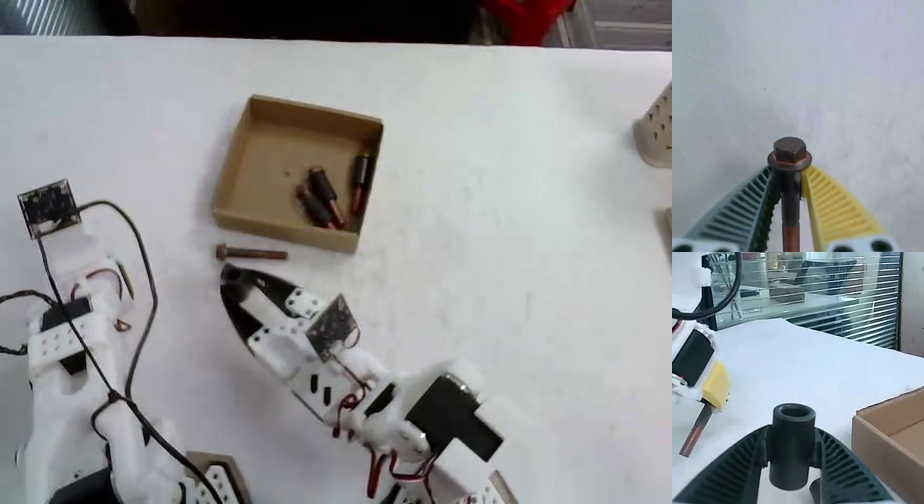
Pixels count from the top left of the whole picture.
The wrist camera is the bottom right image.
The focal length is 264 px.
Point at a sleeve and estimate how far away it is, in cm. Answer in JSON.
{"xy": [792, 443], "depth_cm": 11.6}
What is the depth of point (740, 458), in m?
0.103
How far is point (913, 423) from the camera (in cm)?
26.9
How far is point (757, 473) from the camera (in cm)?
10.6
